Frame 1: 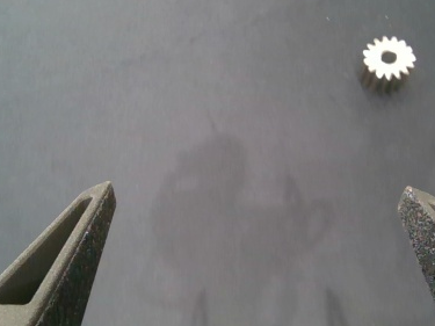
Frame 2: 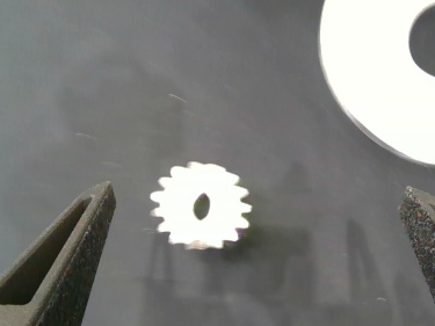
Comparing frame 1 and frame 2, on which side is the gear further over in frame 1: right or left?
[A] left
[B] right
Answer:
[B] right
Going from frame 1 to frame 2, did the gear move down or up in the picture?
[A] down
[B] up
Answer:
[A] down
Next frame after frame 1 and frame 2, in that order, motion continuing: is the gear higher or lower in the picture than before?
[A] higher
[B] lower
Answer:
[B] lower
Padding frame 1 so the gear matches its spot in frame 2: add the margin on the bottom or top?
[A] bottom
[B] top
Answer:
[B] top
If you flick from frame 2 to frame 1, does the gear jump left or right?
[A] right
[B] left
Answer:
[A] right
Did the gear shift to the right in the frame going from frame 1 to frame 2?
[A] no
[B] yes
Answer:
[A] no
